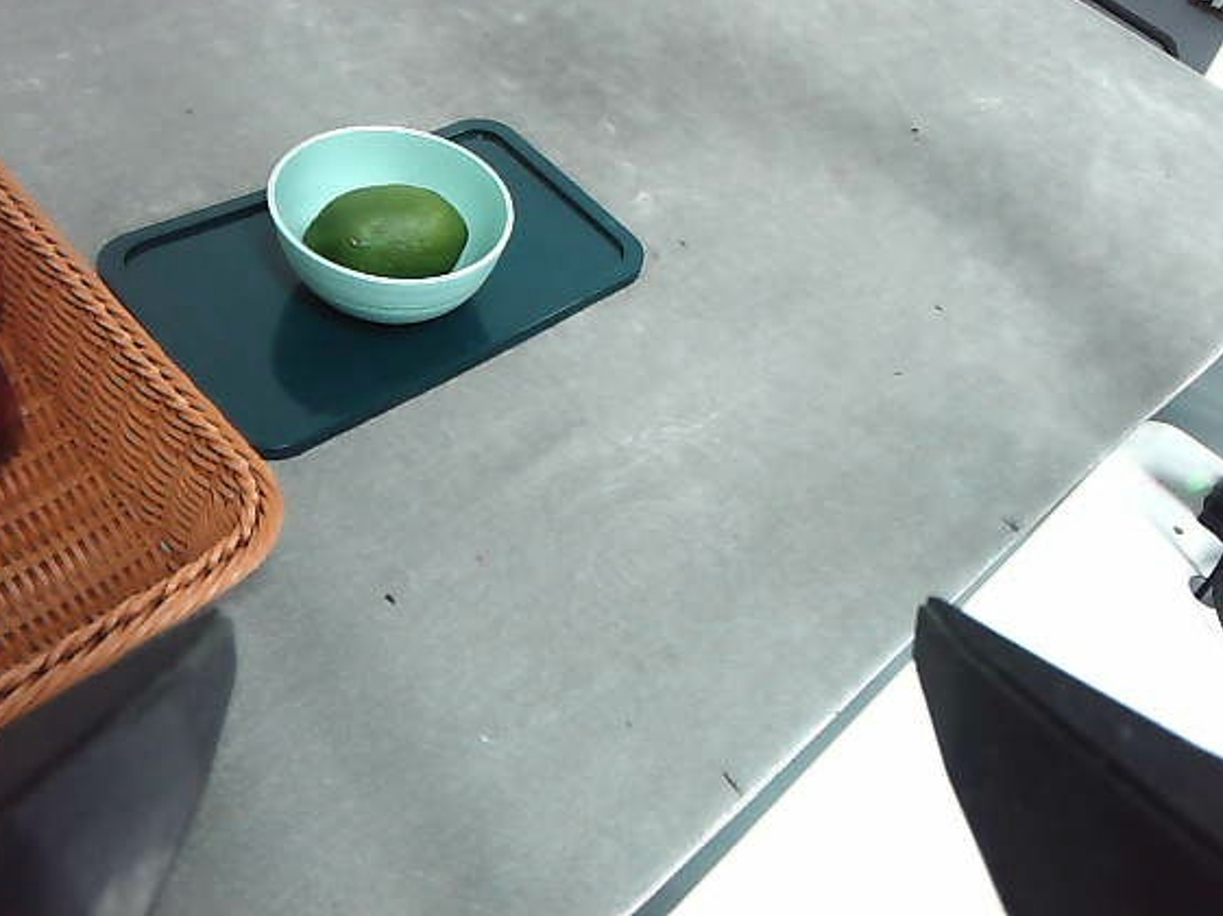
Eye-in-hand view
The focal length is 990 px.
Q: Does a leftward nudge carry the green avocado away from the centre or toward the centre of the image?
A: away from the centre
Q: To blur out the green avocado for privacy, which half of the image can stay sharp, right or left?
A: right
